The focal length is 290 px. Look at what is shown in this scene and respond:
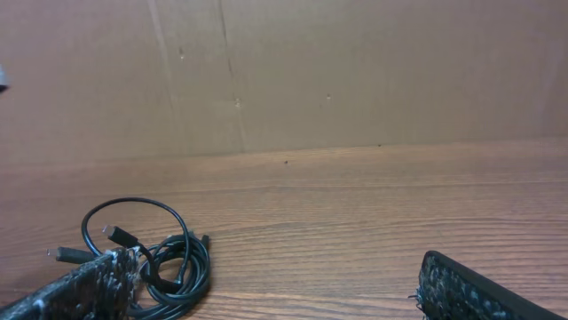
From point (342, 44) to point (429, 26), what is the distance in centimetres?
15.4

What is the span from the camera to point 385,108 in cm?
57.8

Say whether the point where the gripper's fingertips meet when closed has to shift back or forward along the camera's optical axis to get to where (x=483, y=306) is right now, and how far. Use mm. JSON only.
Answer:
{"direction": "back", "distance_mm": 29}

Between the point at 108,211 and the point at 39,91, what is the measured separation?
391 mm

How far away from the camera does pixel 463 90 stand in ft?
1.79

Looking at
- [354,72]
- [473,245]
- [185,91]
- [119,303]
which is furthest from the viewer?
[185,91]

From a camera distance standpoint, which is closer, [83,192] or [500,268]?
[500,268]

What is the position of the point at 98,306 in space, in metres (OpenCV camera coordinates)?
(-0.051, 0.041, 0.079)

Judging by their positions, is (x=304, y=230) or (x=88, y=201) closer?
(x=304, y=230)

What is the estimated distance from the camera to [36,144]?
72.0cm

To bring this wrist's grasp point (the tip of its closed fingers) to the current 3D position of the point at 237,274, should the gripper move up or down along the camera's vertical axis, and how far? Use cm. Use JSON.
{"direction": "down", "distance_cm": 9.9}

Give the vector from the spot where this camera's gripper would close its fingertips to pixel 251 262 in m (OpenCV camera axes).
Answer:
(-0.036, 0.091, 0.252)

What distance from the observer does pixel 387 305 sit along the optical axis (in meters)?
0.28

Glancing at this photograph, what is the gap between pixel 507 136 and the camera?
0.57m

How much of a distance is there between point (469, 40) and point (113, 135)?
0.77m

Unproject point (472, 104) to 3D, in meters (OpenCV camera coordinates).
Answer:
(0.372, -0.105, 0.556)

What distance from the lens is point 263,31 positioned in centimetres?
54.5

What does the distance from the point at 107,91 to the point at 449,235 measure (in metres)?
0.70

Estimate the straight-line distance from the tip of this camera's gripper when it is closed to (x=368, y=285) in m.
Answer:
0.24

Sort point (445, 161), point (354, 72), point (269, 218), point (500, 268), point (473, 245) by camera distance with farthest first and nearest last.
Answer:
1. point (354, 72)
2. point (445, 161)
3. point (269, 218)
4. point (473, 245)
5. point (500, 268)

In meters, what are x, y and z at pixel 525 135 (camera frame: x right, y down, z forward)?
(0.487, -0.046, 0.568)

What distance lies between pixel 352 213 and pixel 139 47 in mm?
526

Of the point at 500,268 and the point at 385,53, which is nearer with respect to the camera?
the point at 500,268

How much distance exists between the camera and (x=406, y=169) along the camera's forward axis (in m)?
0.51

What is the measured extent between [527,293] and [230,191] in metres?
0.41

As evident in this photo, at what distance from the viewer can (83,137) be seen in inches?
27.30

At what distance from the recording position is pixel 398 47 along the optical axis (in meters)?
0.53
